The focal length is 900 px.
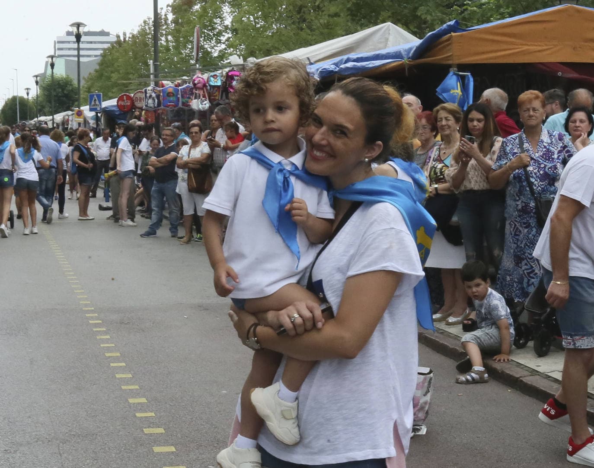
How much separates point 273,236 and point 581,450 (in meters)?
3.25

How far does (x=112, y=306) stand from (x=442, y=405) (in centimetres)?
477

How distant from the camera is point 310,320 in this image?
2229 millimetres

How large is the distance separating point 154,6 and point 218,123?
14009mm

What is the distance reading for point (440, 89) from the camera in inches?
380

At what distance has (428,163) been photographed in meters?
8.85

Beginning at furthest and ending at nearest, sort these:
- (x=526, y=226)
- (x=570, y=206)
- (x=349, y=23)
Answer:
(x=349, y=23) > (x=526, y=226) > (x=570, y=206)

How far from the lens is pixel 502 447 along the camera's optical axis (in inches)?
211

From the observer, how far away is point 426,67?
11.7 m

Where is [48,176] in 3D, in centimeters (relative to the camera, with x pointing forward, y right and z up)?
(1964, -545, 125)

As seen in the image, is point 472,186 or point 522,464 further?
point 472,186

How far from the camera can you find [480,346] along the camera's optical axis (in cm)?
709

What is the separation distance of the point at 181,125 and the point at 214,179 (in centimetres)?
330

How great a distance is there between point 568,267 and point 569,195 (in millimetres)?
388

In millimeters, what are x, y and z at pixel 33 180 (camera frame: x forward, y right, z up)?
(17406, -5119, 1033)

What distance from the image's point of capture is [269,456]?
2506mm

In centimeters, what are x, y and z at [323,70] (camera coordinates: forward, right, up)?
(1235, 36, 226)

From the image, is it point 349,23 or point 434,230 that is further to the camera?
point 349,23

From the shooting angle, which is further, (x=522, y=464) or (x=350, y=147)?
(x=522, y=464)

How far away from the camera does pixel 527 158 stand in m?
7.65

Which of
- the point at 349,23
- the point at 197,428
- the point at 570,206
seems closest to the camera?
the point at 570,206

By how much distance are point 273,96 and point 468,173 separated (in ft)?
19.8

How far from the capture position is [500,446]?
539 centimetres
